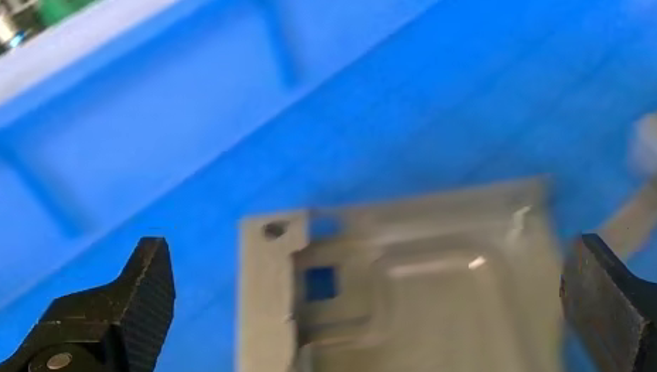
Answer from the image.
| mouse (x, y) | not in frame |
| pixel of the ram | not in this picture |
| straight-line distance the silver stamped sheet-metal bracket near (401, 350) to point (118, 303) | 0.10 m |
